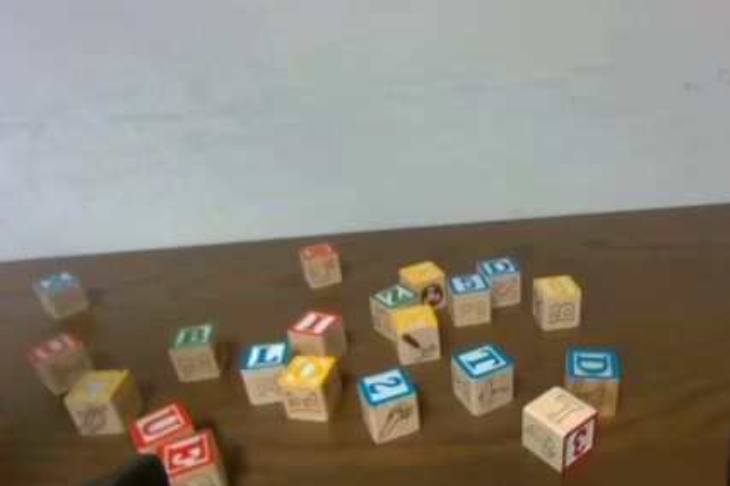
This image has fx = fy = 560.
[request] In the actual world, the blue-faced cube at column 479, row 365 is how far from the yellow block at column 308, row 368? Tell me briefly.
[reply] Close to 4.3 inches.
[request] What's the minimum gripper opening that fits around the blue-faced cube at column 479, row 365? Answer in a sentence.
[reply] I'd estimate 1.5 inches.
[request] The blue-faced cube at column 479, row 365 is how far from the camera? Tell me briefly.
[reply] Close to 13.8 inches.
